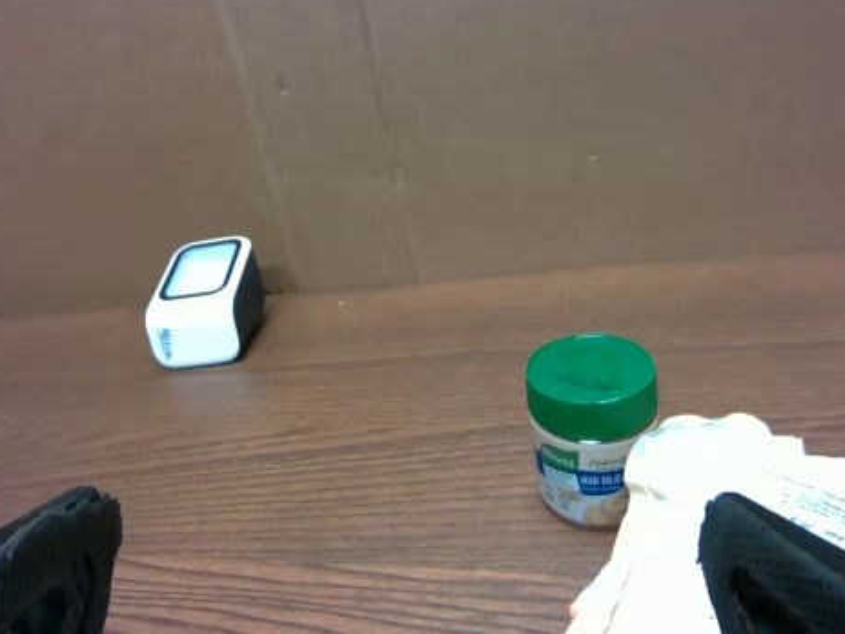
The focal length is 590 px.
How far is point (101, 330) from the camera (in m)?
0.710
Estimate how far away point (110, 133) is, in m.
0.671
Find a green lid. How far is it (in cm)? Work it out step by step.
Pixel: (590, 370)
Endpoints: (527, 387), (656, 387)
Apparent size = 656 - 527 = 129 px
True size ≈ 6.2 cm
Distance = focal length · true size / apparent size = 590 · 6.2 / 129 = 28.4 cm
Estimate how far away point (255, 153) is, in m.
0.642
